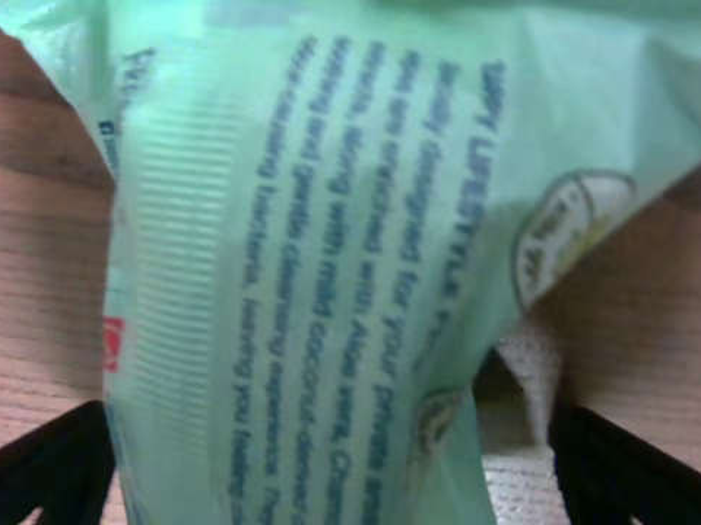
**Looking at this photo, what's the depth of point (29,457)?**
0.069 meters

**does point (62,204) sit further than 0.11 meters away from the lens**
no

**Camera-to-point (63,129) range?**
0.079 meters

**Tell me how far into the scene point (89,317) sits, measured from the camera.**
0.093 meters

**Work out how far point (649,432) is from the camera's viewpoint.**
0.099 meters

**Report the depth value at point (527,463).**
0.103 meters

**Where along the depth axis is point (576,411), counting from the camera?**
0.090 meters

